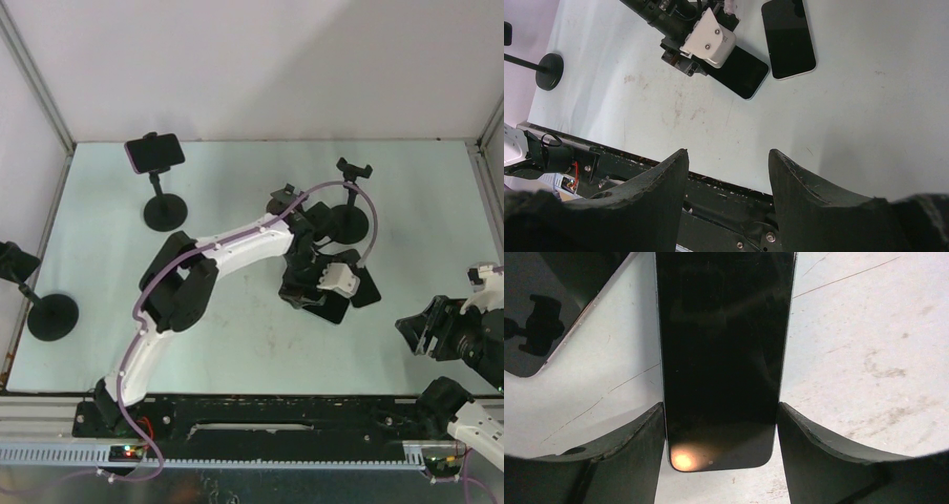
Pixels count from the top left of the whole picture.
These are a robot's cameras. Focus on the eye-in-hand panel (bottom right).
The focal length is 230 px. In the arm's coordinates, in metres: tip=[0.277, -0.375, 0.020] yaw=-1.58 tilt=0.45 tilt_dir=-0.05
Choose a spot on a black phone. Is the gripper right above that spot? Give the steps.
Black phone: pixel (724, 346)
Going straight down, the gripper lands at: (724, 405)
Gap right in the image: about 0.001 m
Gap up in the image: about 0.045 m
Image right, in the arm's axes = (cos(yaw), sin(yaw)) = (cos(-1.58), sin(-1.58)) = (-0.009, -1.000)
Image up, in the arm's axes = (-sin(yaw), cos(yaw)) = (1.000, -0.009)
Move = gap right * image right + gap up * image up = 0.001 * (-0.009, -1.000) + 0.045 * (1.000, -0.009) = (0.045, -0.001) m
Target = tip + move = (0.277, -0.375) + (0.045, -0.001) = (0.322, -0.376) m
Length of the move = sqrt(0.045^2 + (-0.001)^2) = 0.045 m
Lined up (within 0.02 m)? 0.045 >= 0.02, so no
